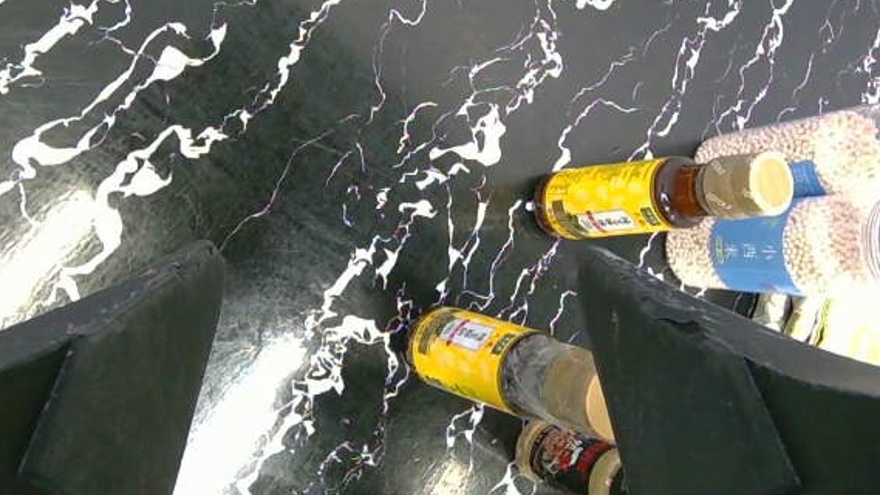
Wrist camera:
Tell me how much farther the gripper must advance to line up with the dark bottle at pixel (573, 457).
1.6 cm
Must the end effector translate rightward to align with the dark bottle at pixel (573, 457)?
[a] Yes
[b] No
a
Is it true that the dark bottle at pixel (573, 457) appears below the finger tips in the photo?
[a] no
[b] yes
b
